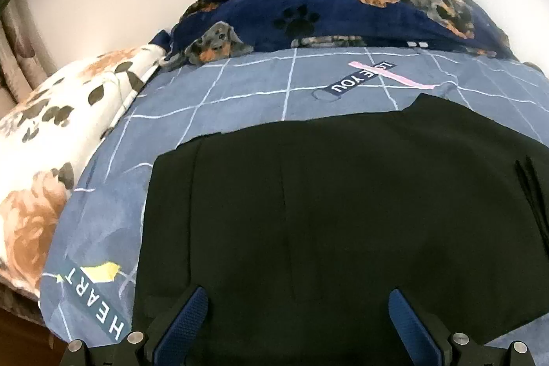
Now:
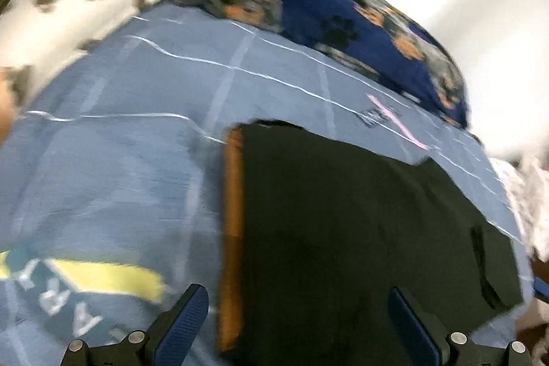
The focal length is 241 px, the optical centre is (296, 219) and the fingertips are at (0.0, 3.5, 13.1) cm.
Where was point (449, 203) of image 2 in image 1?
[463, 138]
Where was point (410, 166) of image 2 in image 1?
[385, 113]
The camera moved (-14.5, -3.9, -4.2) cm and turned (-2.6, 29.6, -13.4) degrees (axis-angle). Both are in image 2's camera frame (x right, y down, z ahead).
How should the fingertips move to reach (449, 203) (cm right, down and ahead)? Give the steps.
Match in image 1: (463, 138)
Lens distortion: noticeable, but triangulation still works here
With the camera's turn undone = (463, 138) rotated by (2.6, -29.6, 13.4) degrees = (331, 163)
Shift in x = 331 - 449 = -118 px
Pixels from centre = 331 - 296 = 35 px
Depth = (focal length · move right - pixels from centre · move ahead) / shift = (241 · (-14.5) - 35 · (-4.2)) / (-118) = (-3494.5 - (-147)) / (-118) = -3347.5 / (-118) = 28.4 cm
Right of the camera ≈ 21.1 cm
Down from the camera ≈ -2.2 cm
Offset = (right, down, depth) - fingertips = (21.1, -2.2, 28.4) - (0.0, 3.5, 13.1) = (21.1, -5.7, 15.3) cm
Between the fingers? no
